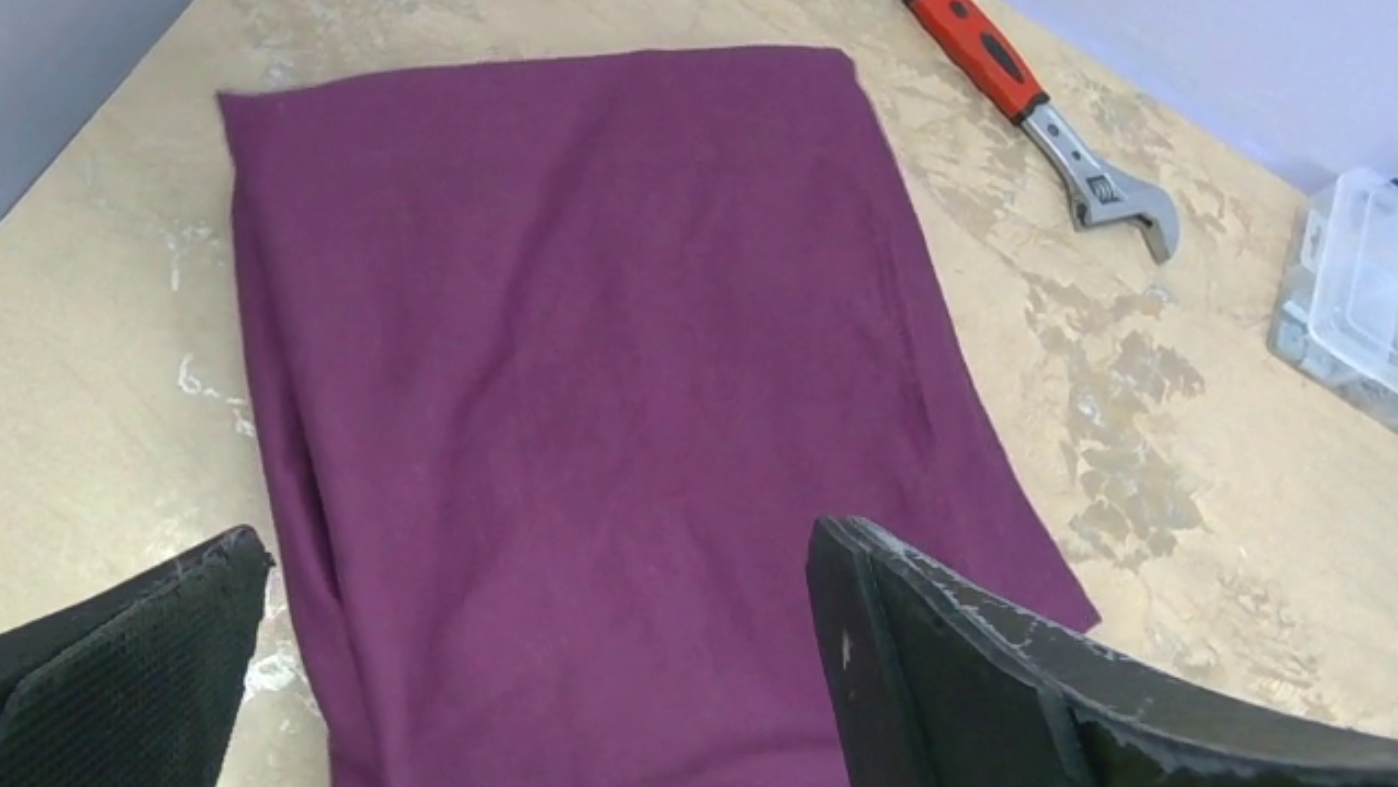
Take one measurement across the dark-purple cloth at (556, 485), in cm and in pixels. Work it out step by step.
Actual span ≈ 32.0 cm
Endpoints: (280, 524), (990, 426)
Span in the image = √((990 − 280)² + (524 − 426)²) = 717 px
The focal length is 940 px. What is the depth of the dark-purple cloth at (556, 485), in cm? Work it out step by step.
Depth = focal length × actual span / span in the image = 940 × 32.0 / 717 = 42.0 cm
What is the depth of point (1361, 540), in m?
0.56
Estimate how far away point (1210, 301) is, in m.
0.59
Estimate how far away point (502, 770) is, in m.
0.34
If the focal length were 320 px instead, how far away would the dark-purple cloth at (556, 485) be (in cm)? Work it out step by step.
Depth = focal length × actual span / span in the image = 320 × 32.0 / 717 = 14.3 cm
